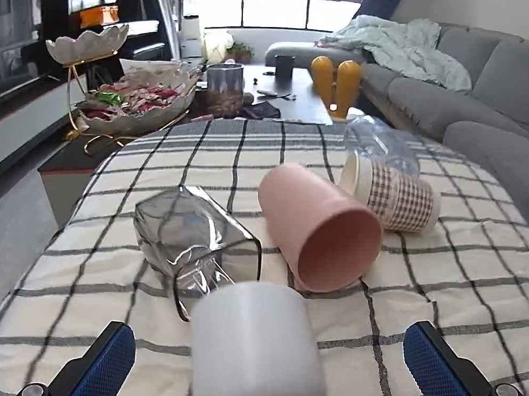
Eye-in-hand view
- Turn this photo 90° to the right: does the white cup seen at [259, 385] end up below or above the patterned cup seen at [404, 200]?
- Above.
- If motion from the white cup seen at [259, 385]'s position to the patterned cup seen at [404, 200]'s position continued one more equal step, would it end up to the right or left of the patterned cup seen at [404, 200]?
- Right.
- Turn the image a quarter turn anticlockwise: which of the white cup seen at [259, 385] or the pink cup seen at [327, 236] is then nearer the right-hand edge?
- The white cup.
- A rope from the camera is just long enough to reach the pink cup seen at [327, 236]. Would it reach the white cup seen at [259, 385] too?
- Yes.
